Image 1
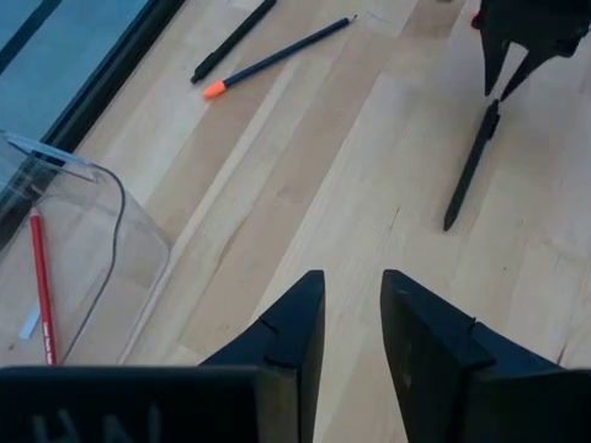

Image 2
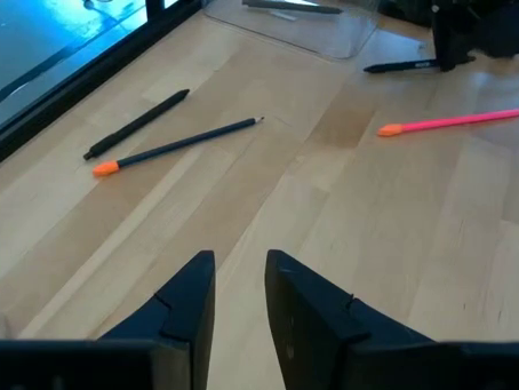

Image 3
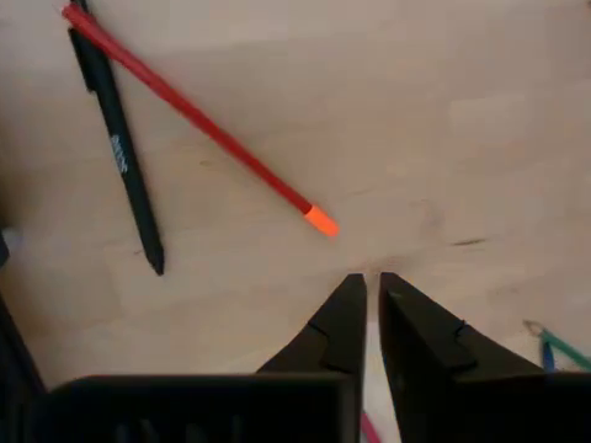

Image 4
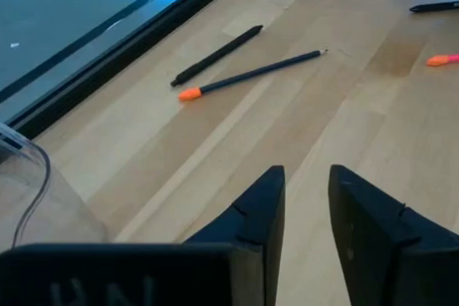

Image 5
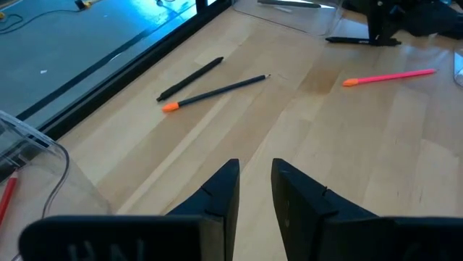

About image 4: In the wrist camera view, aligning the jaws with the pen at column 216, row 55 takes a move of 8.4 centimeters left and 0.7 centimeters up.
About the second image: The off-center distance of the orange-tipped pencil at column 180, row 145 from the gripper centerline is 3.7 centimeters left.
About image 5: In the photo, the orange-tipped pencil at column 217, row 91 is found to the left of the gripper.
